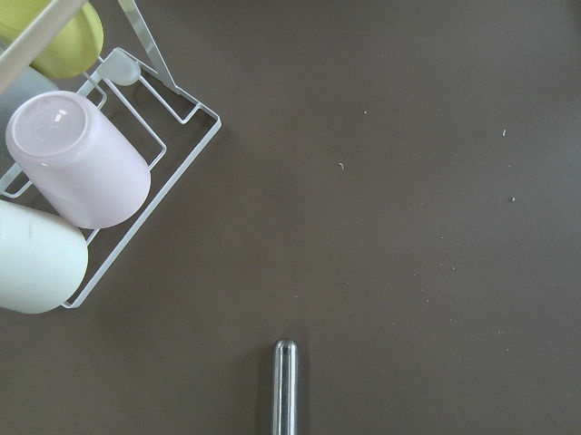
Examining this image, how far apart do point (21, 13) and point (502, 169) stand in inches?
17.12

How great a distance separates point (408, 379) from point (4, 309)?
0.384 m

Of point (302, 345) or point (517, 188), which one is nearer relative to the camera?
point (302, 345)

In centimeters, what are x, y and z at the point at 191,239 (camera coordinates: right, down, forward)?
(-9.7, 1.9, 41.1)

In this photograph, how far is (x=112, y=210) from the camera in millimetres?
304

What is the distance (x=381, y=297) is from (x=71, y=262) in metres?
0.270

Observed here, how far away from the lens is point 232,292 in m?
0.404

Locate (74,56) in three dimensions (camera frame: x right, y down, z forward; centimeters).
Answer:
(-17.1, -13.0, 33.4)

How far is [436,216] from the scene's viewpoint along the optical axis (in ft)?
1.392

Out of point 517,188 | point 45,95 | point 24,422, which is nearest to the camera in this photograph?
point 45,95

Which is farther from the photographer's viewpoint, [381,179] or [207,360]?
[381,179]

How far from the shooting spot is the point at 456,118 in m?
0.444

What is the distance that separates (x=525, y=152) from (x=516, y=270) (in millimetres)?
124

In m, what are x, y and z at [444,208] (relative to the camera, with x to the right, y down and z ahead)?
(0.155, -0.011, 0.426)

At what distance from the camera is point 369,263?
413 millimetres

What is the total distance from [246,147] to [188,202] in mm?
81

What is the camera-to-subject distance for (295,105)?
440 mm

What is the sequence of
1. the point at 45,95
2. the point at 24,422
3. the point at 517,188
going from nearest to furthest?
the point at 45,95
the point at 24,422
the point at 517,188

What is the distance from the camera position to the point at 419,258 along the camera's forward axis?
416 millimetres

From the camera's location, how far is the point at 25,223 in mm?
265

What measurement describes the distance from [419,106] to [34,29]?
1.141 feet

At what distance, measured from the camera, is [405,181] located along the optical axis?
16.91 inches

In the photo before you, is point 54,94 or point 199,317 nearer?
point 54,94
